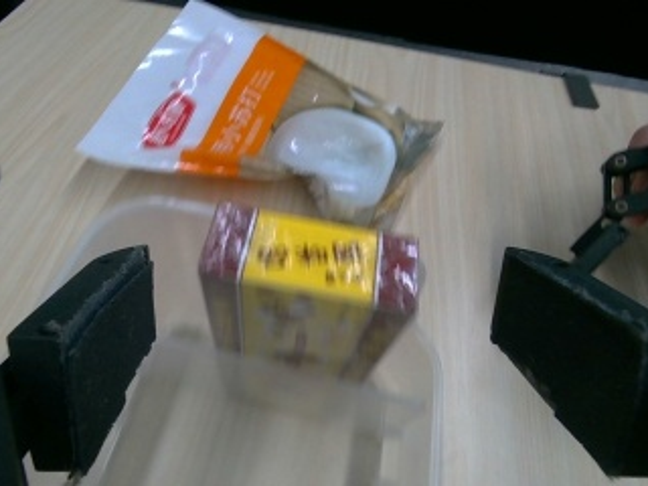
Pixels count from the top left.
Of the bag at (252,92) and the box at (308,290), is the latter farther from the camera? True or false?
False

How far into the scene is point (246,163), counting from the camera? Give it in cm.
25.3

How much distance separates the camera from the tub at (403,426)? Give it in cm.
19.6

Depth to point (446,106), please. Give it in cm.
36.9

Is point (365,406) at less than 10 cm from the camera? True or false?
False

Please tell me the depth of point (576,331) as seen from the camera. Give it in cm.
7.9

